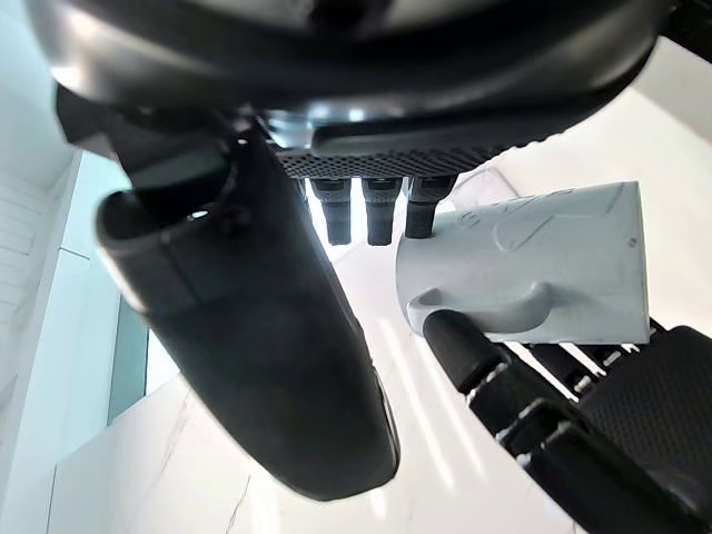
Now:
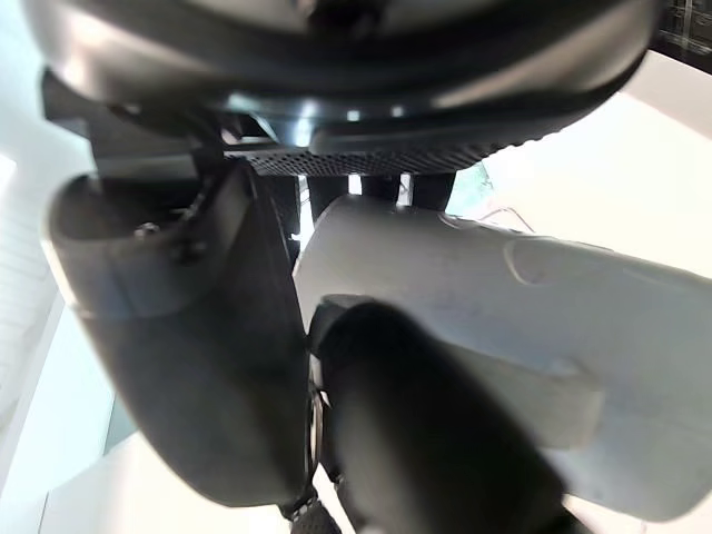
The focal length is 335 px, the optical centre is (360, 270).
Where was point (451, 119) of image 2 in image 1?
on the gripper
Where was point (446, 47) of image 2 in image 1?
on the gripper
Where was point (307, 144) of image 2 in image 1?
on the gripper
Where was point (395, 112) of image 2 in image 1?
on the gripper
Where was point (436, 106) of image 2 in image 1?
on the gripper
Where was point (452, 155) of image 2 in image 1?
on the gripper
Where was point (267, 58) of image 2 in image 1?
on the gripper
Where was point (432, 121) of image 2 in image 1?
on the gripper
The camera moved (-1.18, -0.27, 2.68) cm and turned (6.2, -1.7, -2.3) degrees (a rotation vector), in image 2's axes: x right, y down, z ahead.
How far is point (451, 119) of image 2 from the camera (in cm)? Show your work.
Match in image 1: it moves with the camera, so can't triangulate
Depth by eye ~ 5.0 cm
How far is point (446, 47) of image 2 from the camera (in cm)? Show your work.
Match in image 1: it moves with the camera, so can't triangulate
Depth by eye ~ 4.2 cm
